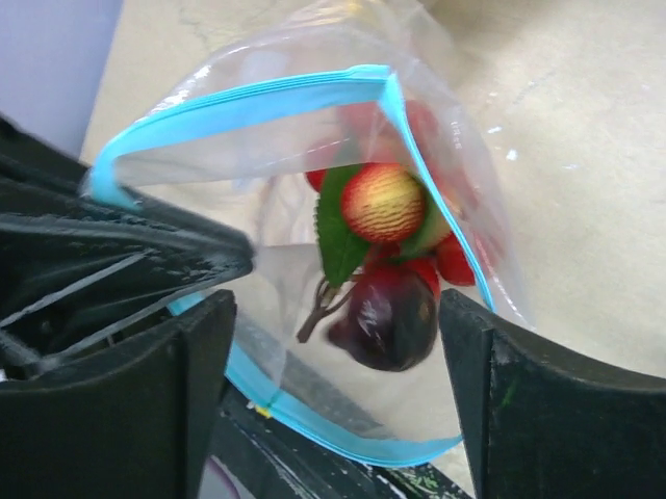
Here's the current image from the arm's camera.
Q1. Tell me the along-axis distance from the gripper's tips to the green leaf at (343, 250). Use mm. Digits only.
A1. 34

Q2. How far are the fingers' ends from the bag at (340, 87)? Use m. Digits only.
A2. 0.073

